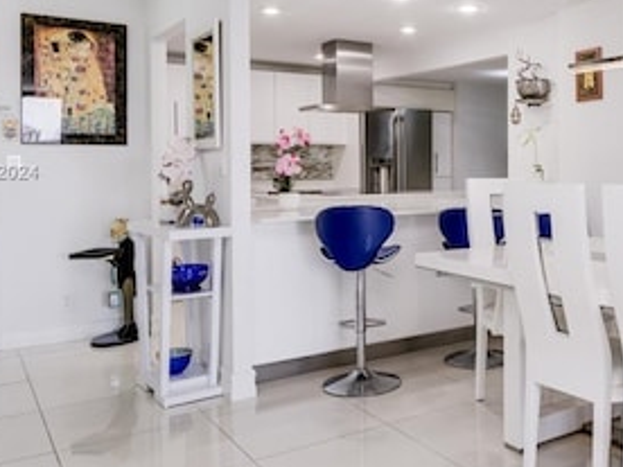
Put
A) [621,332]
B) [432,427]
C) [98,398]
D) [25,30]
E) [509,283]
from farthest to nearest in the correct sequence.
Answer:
[25,30]
[98,398]
[432,427]
[509,283]
[621,332]

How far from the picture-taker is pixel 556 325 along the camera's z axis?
2.35m

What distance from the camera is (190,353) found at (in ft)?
13.2

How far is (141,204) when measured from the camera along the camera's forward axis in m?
5.33

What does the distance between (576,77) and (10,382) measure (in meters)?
3.97

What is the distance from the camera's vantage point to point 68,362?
474cm

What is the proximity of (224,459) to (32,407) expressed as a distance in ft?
4.39

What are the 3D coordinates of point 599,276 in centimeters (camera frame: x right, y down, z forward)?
(102, 16, 227)

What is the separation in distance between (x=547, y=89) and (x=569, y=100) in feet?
0.74

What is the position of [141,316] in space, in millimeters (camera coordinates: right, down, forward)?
(-860, 430, 4016)

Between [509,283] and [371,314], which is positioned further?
[371,314]

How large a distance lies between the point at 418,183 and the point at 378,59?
4.52 ft

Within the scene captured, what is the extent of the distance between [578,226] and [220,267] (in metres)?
2.15

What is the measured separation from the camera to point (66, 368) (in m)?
4.58

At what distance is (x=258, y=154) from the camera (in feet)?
25.6

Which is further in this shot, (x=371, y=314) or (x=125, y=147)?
(x=125, y=147)

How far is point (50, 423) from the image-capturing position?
3659mm

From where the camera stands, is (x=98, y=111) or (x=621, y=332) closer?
(x=621, y=332)

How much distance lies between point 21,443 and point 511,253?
7.65ft

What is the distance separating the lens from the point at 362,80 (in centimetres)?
619

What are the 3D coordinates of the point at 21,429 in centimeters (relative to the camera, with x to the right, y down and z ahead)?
(-126, 88, 360)

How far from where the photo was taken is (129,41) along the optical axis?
5.20 meters

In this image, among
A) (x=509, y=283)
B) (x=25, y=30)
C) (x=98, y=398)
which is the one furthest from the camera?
(x=25, y=30)
